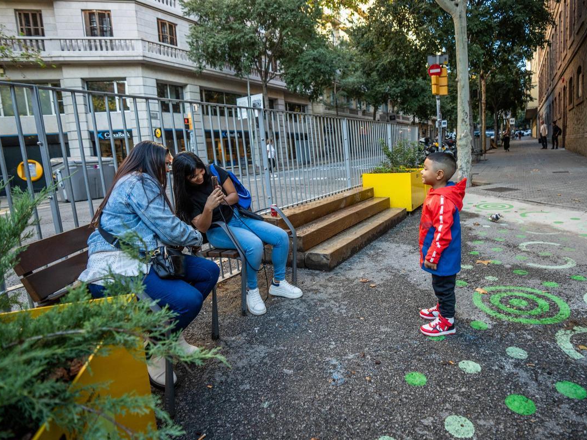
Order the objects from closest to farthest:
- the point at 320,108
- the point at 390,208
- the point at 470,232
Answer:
the point at 470,232, the point at 390,208, the point at 320,108

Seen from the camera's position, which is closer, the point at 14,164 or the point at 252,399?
the point at 252,399

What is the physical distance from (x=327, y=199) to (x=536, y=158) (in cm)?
1725

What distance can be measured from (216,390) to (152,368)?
0.43 m

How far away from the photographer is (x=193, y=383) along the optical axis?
245 centimetres

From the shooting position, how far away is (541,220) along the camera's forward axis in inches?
259

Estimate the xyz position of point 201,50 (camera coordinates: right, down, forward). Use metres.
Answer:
(-5.23, -9.64, 21.83)

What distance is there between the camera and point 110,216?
7.39 feet

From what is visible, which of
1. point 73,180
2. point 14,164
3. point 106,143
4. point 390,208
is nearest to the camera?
point 14,164

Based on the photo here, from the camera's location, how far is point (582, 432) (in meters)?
1.92

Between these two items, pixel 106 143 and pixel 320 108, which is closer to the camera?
pixel 106 143

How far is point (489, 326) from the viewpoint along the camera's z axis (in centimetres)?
303

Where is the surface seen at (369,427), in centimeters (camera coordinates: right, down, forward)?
(39, 107, 202)

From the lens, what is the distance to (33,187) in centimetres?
257

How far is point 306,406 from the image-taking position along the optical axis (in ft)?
7.20

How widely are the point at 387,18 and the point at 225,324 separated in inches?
672

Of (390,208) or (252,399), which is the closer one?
(252,399)

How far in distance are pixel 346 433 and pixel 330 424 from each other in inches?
4.0

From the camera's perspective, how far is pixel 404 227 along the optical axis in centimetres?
678

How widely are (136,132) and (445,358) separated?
3.20 meters

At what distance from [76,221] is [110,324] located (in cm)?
206

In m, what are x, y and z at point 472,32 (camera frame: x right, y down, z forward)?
(6.99, -7.34, 15.38)

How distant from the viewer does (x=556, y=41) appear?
95.5 ft
